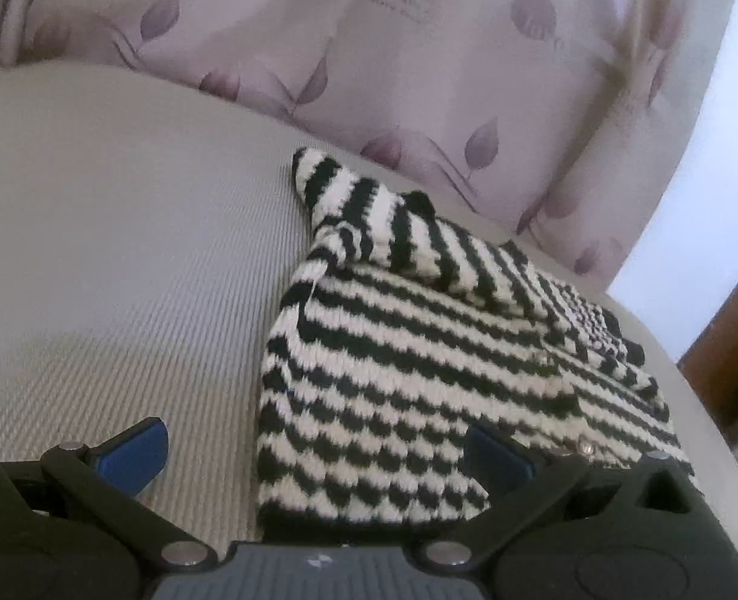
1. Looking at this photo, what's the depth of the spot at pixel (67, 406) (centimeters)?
13.0 centimeters
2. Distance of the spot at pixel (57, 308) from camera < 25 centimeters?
yes
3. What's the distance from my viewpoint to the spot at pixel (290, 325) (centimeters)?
20.9 centimeters
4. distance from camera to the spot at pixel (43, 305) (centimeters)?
15.7 centimeters
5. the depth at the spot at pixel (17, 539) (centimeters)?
4.5 centimeters
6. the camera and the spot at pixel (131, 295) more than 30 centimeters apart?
no
